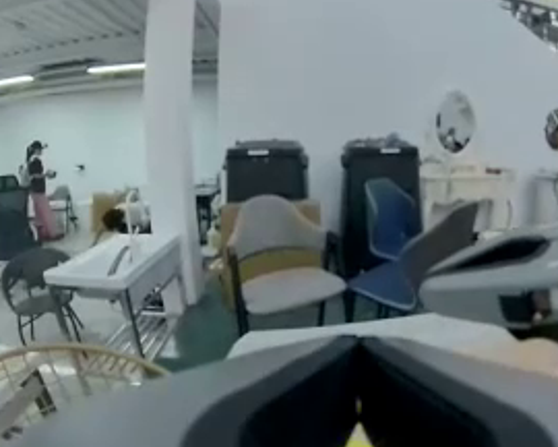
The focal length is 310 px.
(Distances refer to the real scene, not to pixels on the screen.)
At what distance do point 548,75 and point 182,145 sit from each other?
389.2 cm

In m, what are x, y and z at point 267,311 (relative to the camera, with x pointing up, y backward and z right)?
(-0.331, -1.189, -0.048)

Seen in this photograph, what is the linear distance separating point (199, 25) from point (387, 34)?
225.6cm

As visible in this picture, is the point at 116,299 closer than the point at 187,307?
Yes

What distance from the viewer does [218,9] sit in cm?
257.4

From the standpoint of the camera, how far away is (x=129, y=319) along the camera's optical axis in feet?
4.824

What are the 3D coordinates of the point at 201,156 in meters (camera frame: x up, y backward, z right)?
(1.114, -5.295, -1.335)

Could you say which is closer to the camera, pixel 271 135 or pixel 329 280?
pixel 329 280

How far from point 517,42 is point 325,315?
3476 mm

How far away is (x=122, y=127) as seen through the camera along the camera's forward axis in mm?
4899

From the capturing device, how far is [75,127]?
4.903 metres

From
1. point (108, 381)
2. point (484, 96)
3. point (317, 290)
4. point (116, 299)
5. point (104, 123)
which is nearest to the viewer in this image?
point (317, 290)

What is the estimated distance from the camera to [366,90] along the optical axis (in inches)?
102.51

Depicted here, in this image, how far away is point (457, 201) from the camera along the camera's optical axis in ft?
8.091

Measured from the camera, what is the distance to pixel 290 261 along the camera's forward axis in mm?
1634

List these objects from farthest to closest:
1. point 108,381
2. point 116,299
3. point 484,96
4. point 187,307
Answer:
point 484,96, point 187,307, point 108,381, point 116,299

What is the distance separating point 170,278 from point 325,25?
2.420 metres

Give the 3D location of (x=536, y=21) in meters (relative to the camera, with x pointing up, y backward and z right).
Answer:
(3.753, -3.769, 4.637)

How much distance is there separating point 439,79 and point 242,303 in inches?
107.88

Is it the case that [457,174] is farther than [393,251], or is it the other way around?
[457,174]

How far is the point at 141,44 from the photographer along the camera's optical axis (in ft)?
12.962

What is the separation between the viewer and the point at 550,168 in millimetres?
2702

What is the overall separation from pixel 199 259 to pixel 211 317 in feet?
1.405
